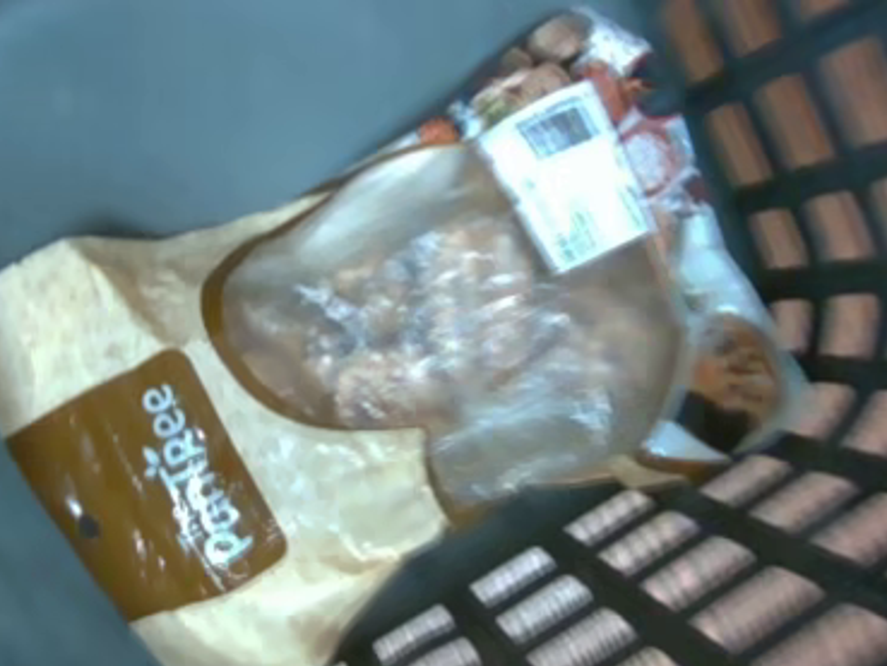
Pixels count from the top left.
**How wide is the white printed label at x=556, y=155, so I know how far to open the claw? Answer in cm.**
3.3 cm

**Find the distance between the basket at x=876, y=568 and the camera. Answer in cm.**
16.9 cm

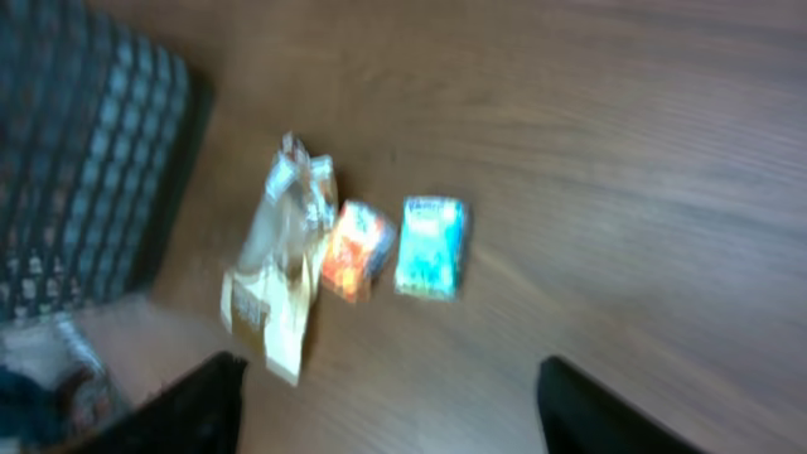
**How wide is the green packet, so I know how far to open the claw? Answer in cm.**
5.3 cm

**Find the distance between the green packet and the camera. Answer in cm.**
33.6 cm

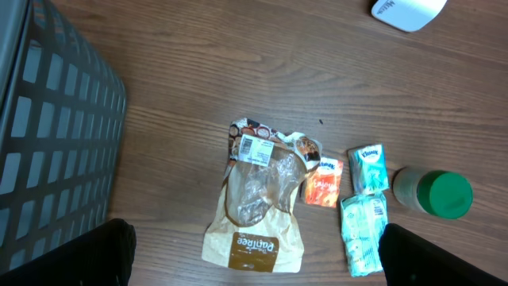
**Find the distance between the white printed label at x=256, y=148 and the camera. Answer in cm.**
37.8 cm

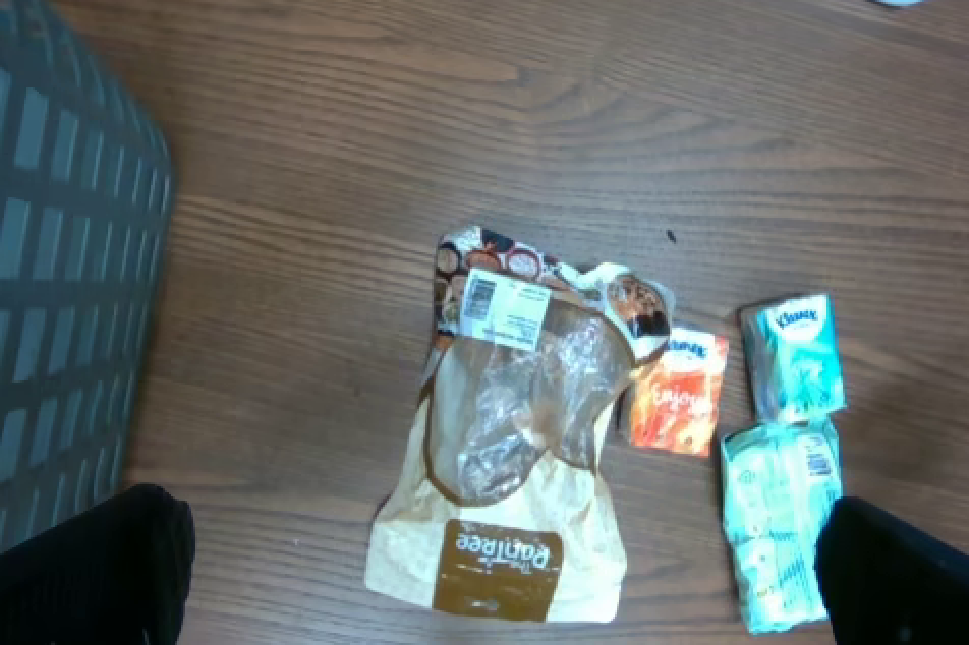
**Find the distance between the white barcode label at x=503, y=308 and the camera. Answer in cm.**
37.8 cm

